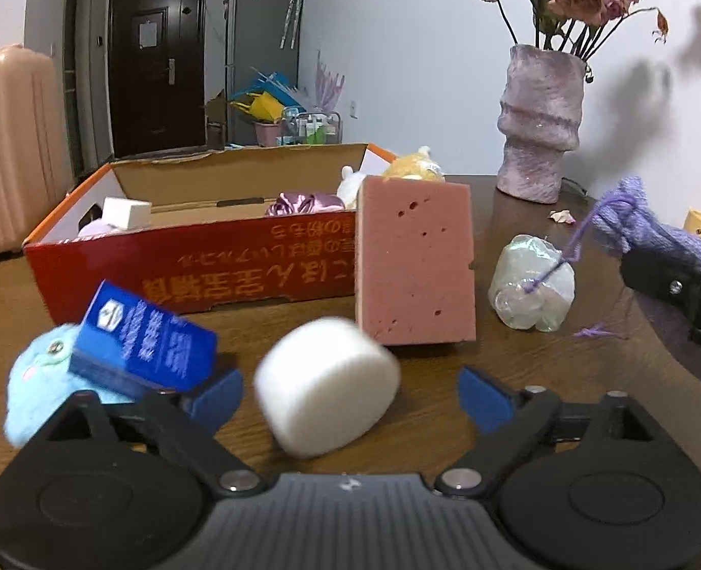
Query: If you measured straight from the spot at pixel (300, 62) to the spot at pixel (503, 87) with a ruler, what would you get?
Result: ~217.0 cm.
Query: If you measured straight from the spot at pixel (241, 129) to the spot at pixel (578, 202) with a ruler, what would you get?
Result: ~264.8 cm.
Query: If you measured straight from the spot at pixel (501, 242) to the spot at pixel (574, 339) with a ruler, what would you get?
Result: ~16.8 cm.
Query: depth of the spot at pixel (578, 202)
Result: ~56.1 cm.
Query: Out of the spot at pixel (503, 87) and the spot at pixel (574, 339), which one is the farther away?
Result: The spot at pixel (503, 87).
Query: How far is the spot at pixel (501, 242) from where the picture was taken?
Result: ~39.6 cm.
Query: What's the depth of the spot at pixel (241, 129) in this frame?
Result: ~265.8 cm.
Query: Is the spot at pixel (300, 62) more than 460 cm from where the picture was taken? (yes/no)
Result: No.
